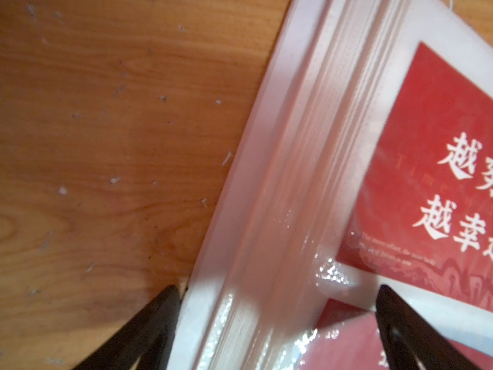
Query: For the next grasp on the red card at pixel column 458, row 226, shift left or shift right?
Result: Right.
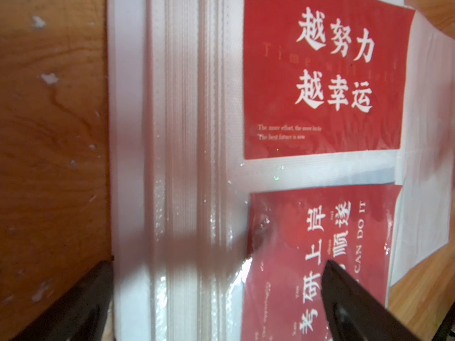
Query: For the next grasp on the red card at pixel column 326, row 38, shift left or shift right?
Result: Right.
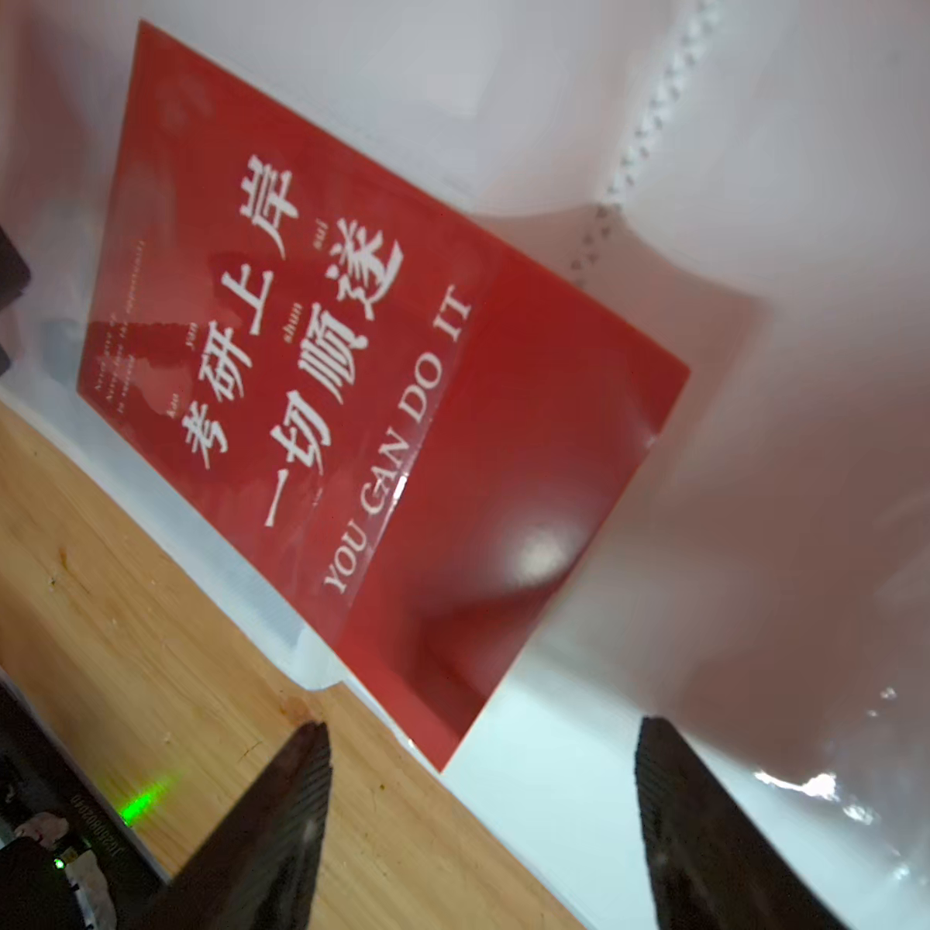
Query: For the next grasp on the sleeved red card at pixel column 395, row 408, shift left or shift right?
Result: Left.
